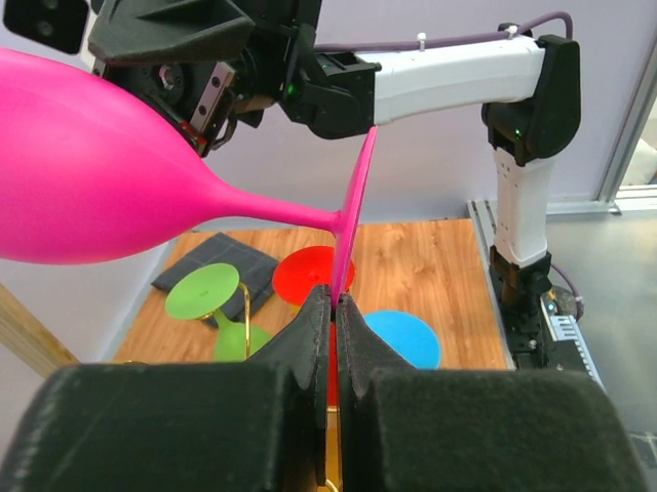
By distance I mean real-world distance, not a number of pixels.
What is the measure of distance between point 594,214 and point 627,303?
252 millimetres

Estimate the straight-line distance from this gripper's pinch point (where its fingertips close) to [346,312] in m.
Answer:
0.030

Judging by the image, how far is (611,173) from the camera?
0.842 metres

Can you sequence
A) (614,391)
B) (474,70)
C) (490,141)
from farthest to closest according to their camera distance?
1. (614,391)
2. (490,141)
3. (474,70)

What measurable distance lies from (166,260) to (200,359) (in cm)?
32.3

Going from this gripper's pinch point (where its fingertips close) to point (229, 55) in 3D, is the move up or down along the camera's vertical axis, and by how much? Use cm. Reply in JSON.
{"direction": "up", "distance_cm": 11.7}

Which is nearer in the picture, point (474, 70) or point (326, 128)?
point (326, 128)

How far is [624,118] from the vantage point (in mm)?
775

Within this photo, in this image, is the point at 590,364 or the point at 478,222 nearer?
the point at 590,364

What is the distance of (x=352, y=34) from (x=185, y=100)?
56.3cm

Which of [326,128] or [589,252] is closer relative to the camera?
[326,128]

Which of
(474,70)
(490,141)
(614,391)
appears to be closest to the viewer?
(474,70)

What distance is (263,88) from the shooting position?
1.024ft

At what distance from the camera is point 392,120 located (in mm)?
361

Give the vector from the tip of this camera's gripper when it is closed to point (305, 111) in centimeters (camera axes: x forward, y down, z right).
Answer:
(17.0, -12.9, -2.3)

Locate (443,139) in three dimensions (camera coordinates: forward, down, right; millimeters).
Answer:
(847, -233, 231)

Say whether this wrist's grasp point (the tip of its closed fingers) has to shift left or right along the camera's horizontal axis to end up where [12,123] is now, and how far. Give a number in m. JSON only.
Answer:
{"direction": "left", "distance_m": 0.096}

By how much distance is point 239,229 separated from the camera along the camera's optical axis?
3.450 ft

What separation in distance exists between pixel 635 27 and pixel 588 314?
494mm

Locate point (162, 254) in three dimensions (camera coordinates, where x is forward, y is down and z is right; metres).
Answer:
(0.970, 0.012, -0.418)

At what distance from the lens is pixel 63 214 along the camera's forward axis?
0.430ft

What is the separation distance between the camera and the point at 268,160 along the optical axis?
36.17 inches

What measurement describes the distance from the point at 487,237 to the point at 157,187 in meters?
0.819

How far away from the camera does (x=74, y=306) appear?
0.715m

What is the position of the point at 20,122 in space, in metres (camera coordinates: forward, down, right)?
(0.119, -0.038, -0.095)

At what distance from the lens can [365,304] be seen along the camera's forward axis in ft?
2.518

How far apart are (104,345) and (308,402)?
2.890ft
